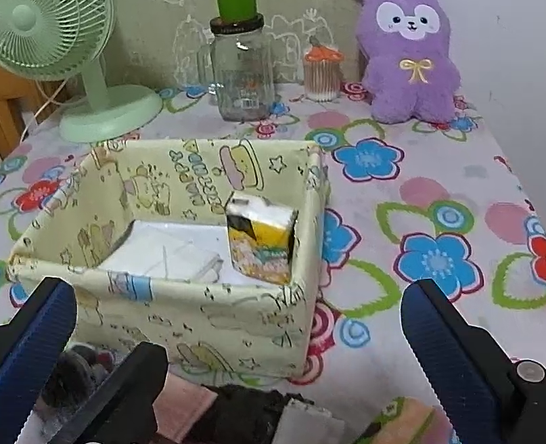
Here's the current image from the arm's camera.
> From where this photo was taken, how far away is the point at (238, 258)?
around 0.326 metres
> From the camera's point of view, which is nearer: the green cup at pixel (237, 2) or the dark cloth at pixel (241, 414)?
the dark cloth
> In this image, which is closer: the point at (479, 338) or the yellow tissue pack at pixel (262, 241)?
the point at (479, 338)
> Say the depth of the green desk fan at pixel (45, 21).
around 0.404 metres
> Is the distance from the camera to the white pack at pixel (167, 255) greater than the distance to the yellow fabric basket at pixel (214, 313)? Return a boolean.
true
